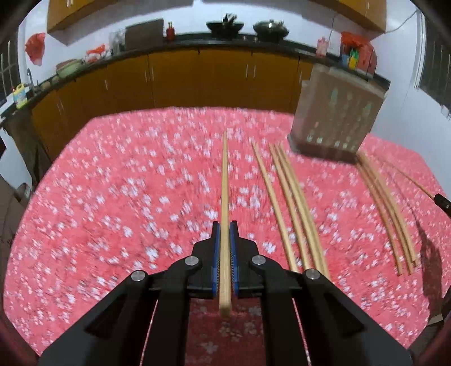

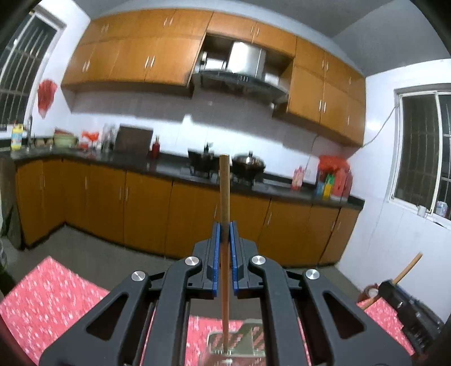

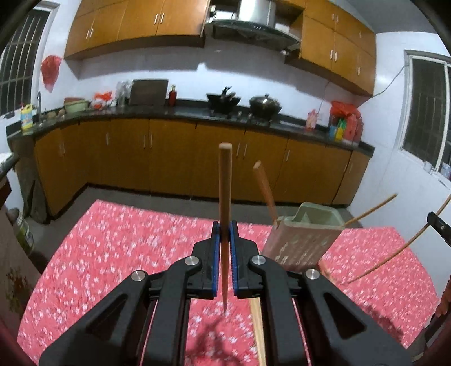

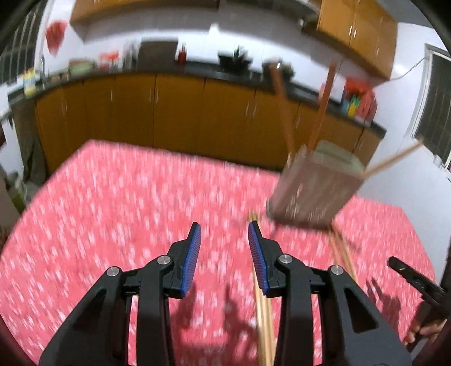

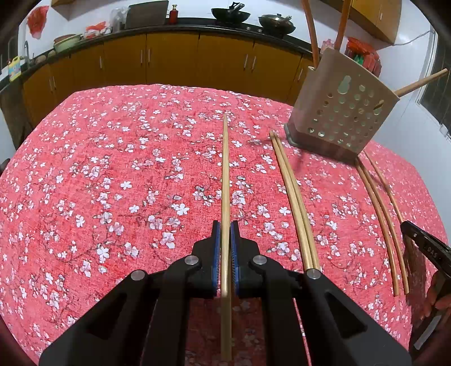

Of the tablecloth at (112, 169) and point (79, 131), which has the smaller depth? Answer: The tablecloth at (112, 169)
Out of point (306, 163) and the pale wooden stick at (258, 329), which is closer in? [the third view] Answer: The pale wooden stick at (258, 329)
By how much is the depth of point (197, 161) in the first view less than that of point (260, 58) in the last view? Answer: 76.7 centimetres
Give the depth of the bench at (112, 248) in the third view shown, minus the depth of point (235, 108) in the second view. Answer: -142.4 centimetres
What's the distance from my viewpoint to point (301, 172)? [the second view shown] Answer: Approx. 182.6 centimetres
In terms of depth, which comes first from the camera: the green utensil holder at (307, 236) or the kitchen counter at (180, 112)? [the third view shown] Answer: The green utensil holder
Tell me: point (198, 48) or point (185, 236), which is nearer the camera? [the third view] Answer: Point (185, 236)
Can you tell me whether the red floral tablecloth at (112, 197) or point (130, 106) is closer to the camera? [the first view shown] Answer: The red floral tablecloth at (112, 197)
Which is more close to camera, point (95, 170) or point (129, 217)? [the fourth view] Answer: Point (129, 217)
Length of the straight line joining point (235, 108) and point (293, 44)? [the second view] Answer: Approx. 99.6 centimetres
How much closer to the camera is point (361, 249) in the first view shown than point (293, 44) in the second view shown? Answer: 112.9 centimetres
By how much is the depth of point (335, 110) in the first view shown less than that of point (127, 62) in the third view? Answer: 118.1 centimetres
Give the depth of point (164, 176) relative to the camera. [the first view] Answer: Approx. 21.5 centimetres
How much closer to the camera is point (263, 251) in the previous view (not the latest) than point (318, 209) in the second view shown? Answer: 133.0 centimetres
